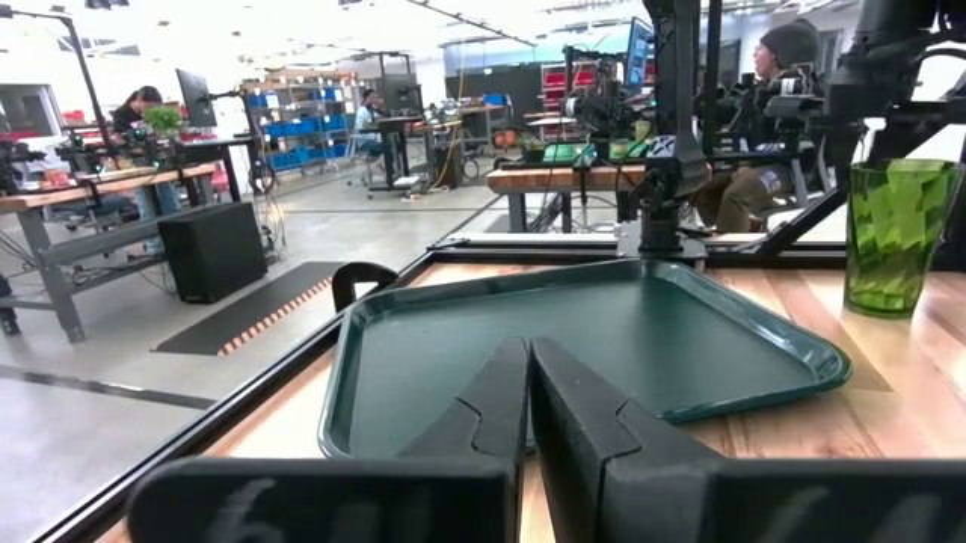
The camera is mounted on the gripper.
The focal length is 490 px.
how far left or right do the fingers have to go to be in line with the tray seen at [702, 355]
=> 20.0 centimetres to the right
Forward gap along the gripper's axis between gripper tips and the tray seen at [702, 355]?
=> approx. 32.5 centimetres
